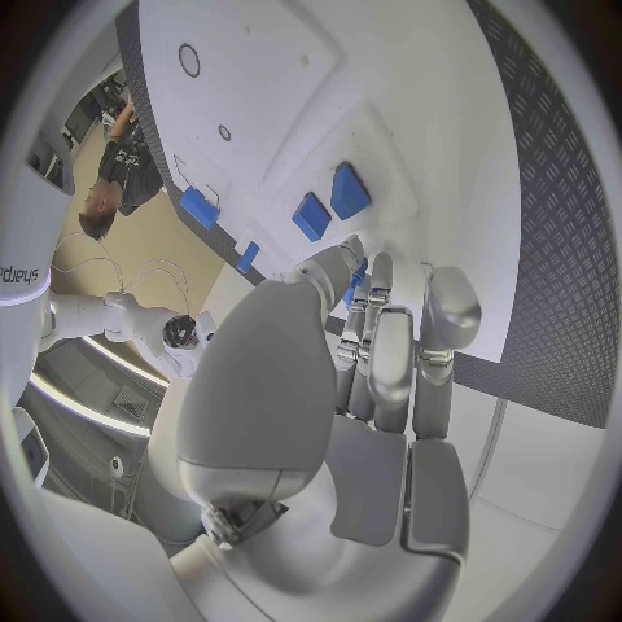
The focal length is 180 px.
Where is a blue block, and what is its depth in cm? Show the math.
Pixel: (349, 197)
Opposite edges: (335, 173), (357, 212)
Size in the image = √((357 - 335)² + (212 - 173)²) = 45 px
Real size ≈ 2.0 cm
Depth = focal length × real size / size in the image = 180 × 2.0 / 45 = 8.0 cm
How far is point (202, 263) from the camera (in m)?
1.406
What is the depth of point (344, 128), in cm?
6.4
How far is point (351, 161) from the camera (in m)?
0.075
